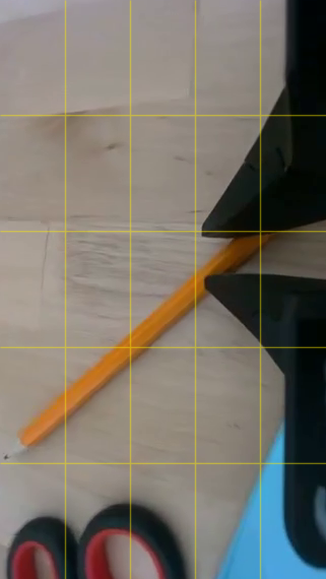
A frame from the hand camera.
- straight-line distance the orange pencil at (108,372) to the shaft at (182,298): 36 millimetres
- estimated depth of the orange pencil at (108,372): 112 millimetres
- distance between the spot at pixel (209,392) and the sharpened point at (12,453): 80 millimetres
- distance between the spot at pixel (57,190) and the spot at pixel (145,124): 41 millimetres
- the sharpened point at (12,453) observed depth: 123 millimetres
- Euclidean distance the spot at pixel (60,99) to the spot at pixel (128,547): 166 millimetres
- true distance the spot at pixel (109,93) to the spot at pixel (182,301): 82 millimetres
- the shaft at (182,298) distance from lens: 106 millimetres
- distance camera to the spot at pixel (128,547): 110 millimetres
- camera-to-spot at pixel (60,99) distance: 128 millimetres
